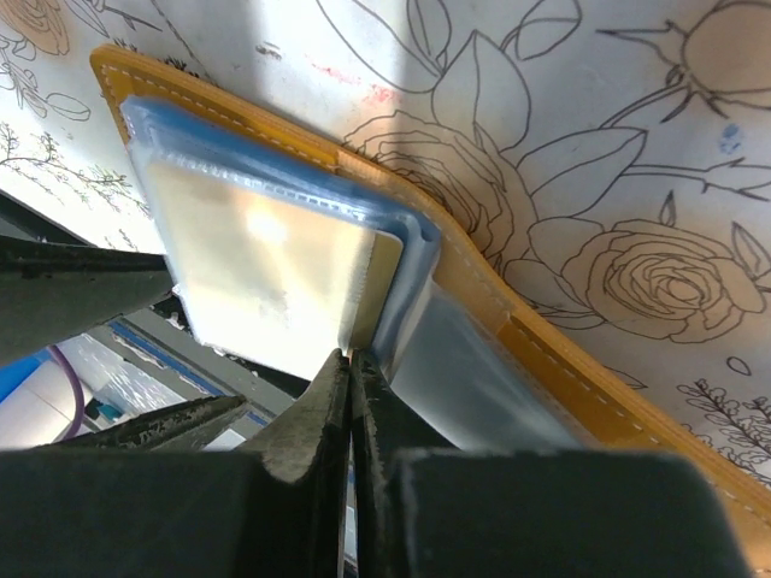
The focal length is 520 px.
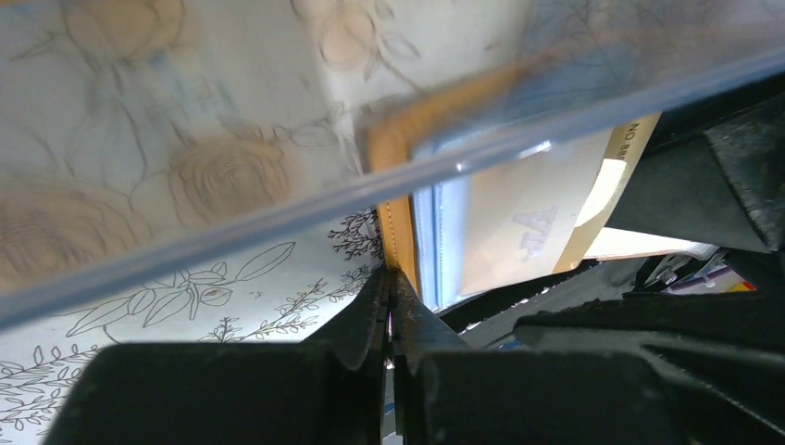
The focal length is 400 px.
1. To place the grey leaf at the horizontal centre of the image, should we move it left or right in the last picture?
right
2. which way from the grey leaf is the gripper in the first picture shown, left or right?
left
